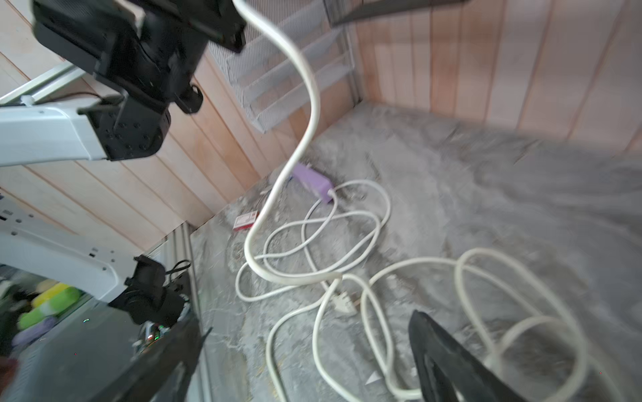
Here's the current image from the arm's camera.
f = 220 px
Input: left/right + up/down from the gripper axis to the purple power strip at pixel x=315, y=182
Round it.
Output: Shift 0.01 meters right and 0.11 meters down.
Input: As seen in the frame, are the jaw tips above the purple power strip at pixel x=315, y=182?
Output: No.
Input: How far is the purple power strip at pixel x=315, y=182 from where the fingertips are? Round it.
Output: It measures 0.44 meters.
